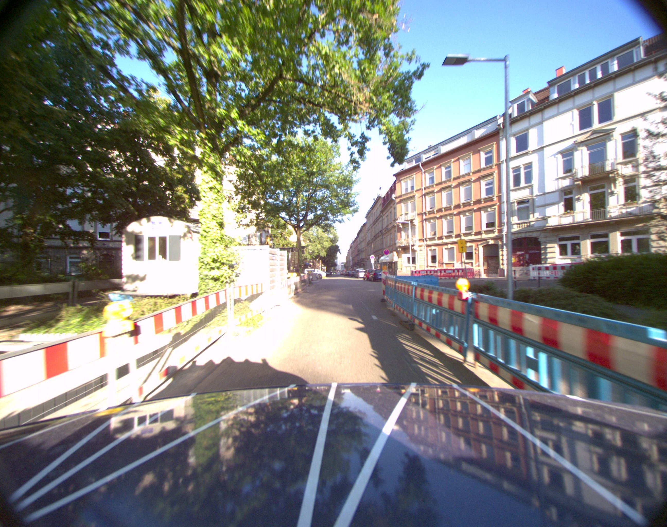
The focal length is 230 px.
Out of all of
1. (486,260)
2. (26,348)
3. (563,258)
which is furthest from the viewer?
(486,260)

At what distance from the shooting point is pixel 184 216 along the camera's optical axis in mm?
15369

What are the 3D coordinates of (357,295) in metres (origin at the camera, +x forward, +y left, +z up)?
(13.17, -1.30, -1.63)

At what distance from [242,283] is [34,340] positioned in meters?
4.39

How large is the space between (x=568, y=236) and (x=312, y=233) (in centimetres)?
4709

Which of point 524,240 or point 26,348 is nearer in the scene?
point 26,348

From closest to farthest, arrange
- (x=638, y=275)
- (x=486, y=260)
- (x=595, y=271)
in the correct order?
(x=638, y=275)
(x=595, y=271)
(x=486, y=260)

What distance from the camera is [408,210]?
3320 centimetres

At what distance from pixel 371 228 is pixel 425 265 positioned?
29.6m

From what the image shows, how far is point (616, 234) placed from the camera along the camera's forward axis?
1768cm

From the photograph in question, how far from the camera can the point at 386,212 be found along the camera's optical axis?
41569mm

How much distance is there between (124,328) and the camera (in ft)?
17.6

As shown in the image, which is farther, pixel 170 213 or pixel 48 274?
pixel 170 213

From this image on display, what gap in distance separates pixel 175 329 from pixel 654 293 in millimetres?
11744

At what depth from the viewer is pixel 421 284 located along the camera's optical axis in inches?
386

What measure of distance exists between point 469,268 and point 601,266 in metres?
16.0

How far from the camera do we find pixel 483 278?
936 inches

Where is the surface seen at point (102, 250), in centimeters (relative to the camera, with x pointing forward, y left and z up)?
(2466, 2447, 165)

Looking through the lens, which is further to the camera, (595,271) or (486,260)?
(486,260)

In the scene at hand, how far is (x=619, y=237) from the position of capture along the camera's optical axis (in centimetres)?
1767

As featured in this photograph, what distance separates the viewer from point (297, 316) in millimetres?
7954

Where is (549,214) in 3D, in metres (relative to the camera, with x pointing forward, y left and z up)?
(20.75, -18.97, 4.59)

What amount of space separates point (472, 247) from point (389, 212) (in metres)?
16.2
